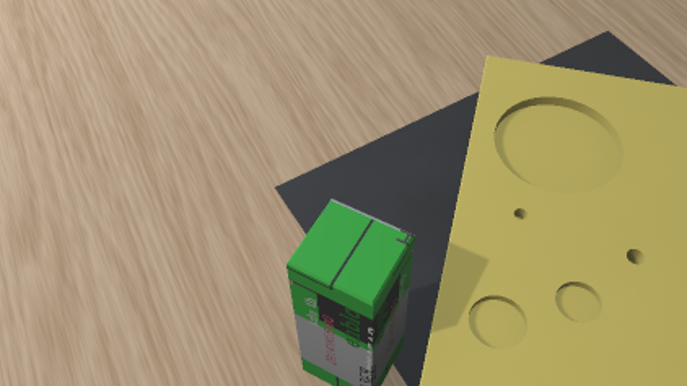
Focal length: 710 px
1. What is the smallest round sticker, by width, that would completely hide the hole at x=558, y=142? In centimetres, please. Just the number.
5
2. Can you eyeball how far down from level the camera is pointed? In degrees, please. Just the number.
54
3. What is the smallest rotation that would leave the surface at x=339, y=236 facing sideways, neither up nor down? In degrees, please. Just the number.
90
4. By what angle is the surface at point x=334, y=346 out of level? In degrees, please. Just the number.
90
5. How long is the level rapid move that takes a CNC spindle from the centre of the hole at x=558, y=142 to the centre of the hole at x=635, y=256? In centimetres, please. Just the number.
6
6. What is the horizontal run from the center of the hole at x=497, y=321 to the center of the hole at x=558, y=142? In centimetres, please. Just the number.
9
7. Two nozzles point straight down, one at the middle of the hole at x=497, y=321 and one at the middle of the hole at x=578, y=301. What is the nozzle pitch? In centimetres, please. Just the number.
3
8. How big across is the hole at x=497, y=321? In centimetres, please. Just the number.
2
